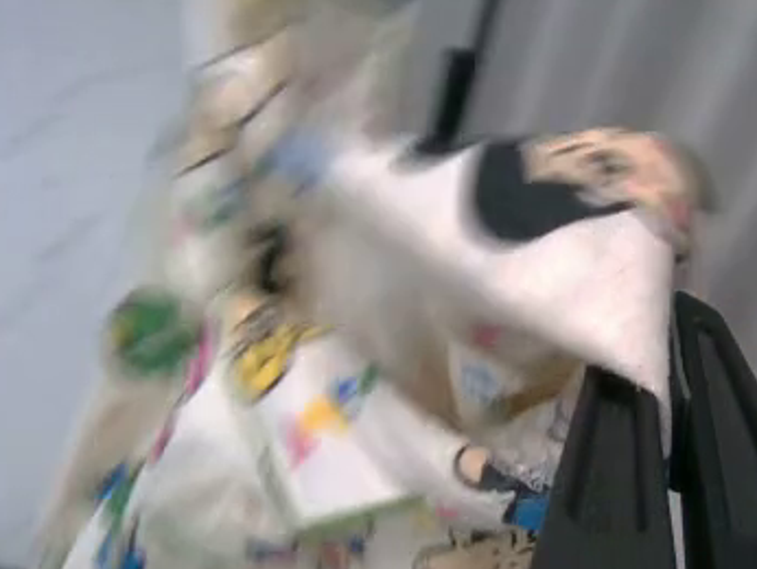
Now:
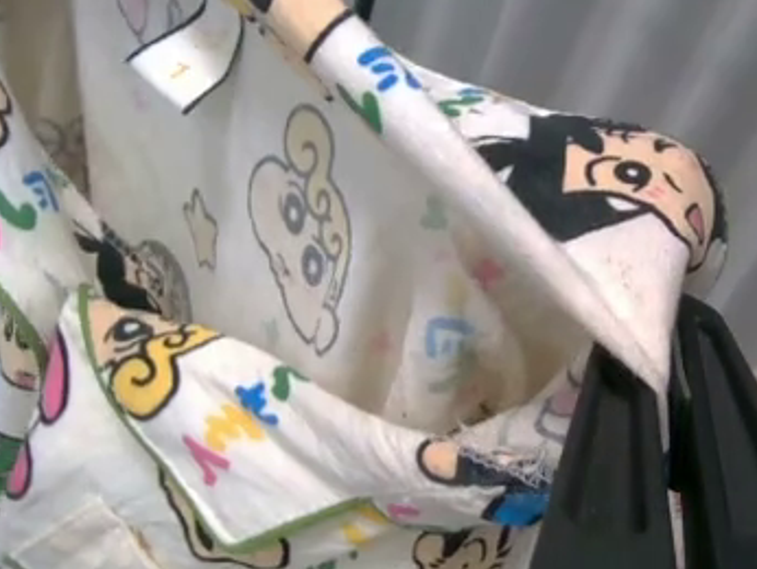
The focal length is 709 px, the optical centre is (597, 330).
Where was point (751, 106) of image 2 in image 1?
out of view
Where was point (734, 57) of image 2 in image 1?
out of view
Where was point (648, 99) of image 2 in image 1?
out of view
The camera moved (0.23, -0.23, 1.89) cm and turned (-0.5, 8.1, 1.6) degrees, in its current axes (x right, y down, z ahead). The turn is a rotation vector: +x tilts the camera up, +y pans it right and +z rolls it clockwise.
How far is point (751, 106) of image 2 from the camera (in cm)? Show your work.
In image 1: out of view, so can't triangulate
Depth by eye: about 117.8 cm
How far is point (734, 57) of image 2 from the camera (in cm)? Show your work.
In image 1: out of view, so can't triangulate
Depth by eye: about 116.8 cm
